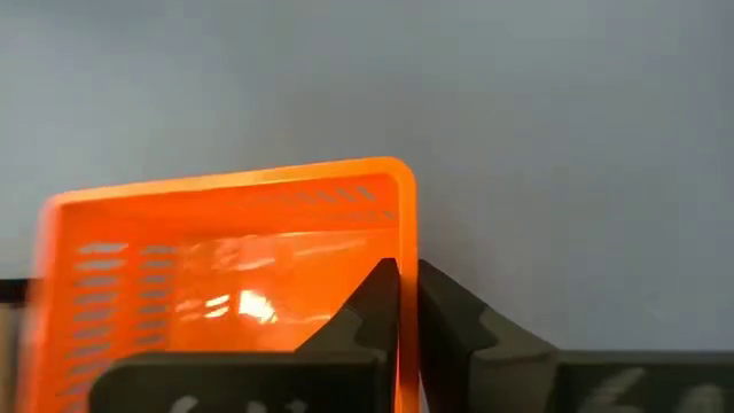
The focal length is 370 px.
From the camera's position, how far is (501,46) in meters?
0.182

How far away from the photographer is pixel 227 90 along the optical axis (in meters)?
0.204

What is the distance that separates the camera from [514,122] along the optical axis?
0.579ft

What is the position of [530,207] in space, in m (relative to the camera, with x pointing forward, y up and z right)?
(0.171, 0.001, 0.074)

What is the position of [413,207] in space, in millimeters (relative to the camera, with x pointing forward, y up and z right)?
(97, 1, 11)

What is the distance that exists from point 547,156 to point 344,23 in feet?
0.408

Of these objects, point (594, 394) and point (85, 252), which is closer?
point (594, 394)

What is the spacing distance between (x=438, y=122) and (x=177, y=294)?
15.2 cm

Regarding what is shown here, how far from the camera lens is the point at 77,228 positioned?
141 mm

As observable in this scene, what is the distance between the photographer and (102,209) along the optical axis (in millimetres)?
139

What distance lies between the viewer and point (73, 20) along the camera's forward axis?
0.230 m

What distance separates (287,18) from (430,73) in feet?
0.283

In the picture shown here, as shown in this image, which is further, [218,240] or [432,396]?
[218,240]

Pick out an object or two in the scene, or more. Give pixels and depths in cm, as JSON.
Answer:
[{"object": "basket", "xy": [229, 264], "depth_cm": 17.7}]

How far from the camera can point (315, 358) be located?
3.5 cm

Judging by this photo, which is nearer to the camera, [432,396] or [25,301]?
[432,396]

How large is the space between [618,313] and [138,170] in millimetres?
252

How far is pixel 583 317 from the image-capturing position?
16.1cm
